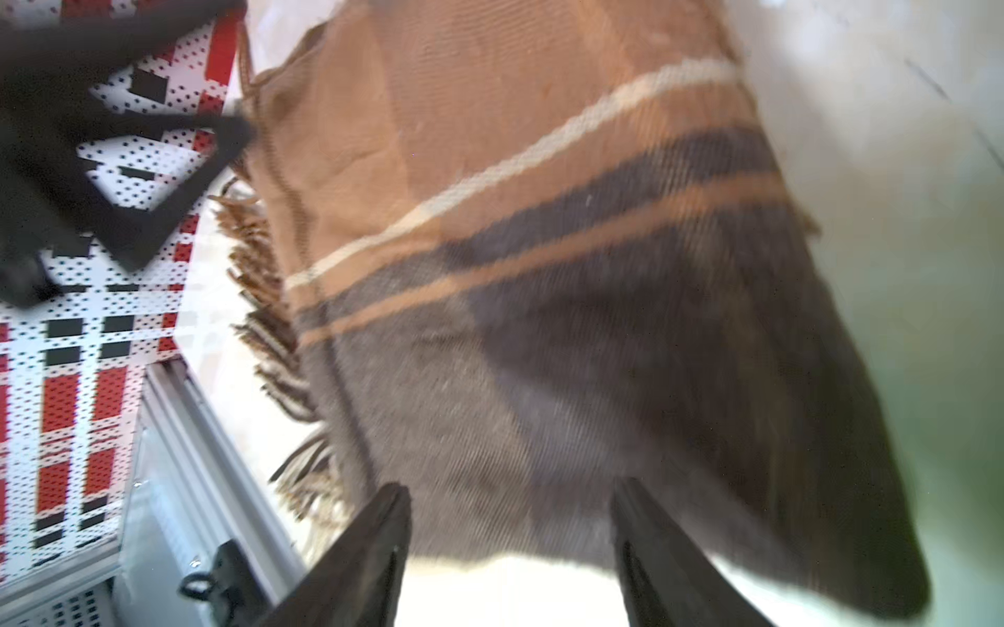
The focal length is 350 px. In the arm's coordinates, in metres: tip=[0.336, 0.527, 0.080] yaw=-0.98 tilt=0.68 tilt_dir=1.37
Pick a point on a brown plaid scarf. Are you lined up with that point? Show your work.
Brown plaid scarf: pixel (566, 321)
Where the gripper would land if it went straight down: (554, 460)
Error right in the image ~ 0.007 m
Error up in the image ~ 0.048 m
Image right, in the arm's axes = (cos(yaw), sin(yaw)) = (cos(-0.98), sin(-0.98)) = (0.557, -0.830)
Image up, in the arm's axes = (-sin(yaw), cos(yaw)) = (0.830, 0.557)
Move = error right * image right + error up * image up = 0.007 * (0.557, -0.830) + 0.048 * (0.830, 0.557) = (0.044, 0.021) m
Goal = tip + move = (0.336, 0.527) + (0.044, 0.021) = (0.380, 0.548) m
Distance to move = sqrt(0.044**2 + 0.021**2) = 0.049 m
Lined up (within 0.02 m)? 0.049 >= 0.02, so no
